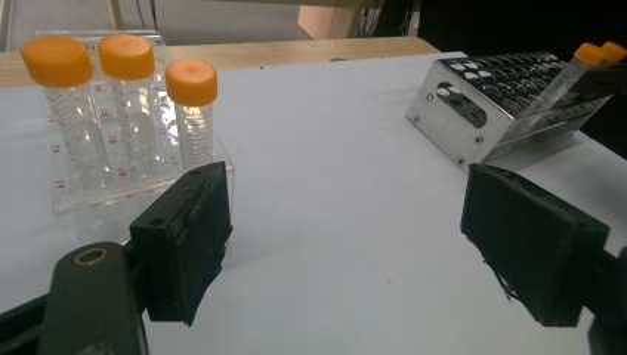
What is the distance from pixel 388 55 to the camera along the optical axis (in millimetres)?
546

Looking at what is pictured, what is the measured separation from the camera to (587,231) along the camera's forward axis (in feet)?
0.207

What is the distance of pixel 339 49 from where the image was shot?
0.519 metres

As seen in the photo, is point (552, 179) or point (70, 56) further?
point (552, 179)

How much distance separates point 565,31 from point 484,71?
857mm

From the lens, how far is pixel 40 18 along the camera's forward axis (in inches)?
63.21

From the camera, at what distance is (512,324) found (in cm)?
22.4

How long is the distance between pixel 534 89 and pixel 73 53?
0.389 m

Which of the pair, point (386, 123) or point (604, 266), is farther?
point (386, 123)

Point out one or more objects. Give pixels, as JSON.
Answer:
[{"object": "clear plastic rack", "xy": [111, 200]}]

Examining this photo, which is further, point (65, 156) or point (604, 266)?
point (65, 156)

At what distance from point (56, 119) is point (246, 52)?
1.135ft

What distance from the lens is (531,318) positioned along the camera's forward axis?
0.231 m

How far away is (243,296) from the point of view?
0.640ft

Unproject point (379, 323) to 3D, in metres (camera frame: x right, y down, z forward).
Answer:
(0.042, 0.093, 0.203)

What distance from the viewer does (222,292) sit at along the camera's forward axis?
19.4cm

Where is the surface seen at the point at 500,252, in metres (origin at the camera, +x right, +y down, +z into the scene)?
(0.049, 0.020, 0.084)

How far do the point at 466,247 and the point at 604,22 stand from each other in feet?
3.189
